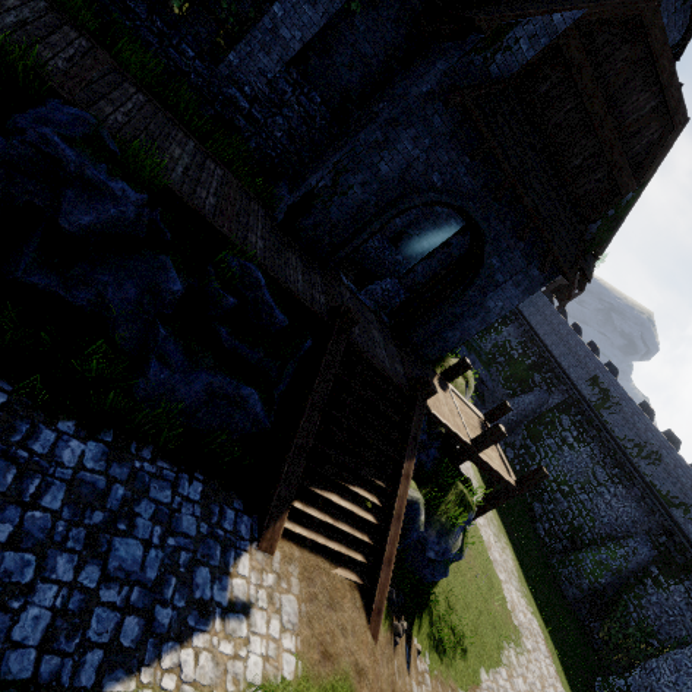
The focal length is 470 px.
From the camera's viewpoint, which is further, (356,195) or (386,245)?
(386,245)

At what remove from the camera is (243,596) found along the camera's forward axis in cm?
672

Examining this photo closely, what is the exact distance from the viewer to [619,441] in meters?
30.4

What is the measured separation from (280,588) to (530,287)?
33.2 feet

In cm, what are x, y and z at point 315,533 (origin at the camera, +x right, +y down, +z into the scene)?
(-51, 341, 855)

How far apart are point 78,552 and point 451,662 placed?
11952 millimetres

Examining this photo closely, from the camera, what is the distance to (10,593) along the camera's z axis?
4.73 metres

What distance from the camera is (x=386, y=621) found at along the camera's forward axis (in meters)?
9.62

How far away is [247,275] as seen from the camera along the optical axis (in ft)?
26.6

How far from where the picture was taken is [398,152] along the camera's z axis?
10431 mm

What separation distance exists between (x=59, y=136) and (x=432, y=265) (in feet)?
38.5

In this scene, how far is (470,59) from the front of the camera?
9442 mm

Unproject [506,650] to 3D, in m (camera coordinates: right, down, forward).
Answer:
(5.85, 10.94, 16.21)

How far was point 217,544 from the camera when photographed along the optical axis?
6896 mm

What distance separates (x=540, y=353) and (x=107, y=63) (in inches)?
1489

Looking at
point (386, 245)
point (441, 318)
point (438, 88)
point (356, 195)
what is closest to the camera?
point (438, 88)

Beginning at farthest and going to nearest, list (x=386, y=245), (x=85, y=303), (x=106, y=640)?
(x=386, y=245) > (x=85, y=303) > (x=106, y=640)

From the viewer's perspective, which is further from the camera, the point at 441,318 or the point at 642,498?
the point at 642,498

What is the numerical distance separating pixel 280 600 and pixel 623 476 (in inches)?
1179

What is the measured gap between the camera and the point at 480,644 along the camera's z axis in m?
15.0

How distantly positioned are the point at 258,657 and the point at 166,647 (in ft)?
4.62

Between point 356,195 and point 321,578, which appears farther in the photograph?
point 356,195

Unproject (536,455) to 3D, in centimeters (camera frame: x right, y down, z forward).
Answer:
(1468, 839, 3450)
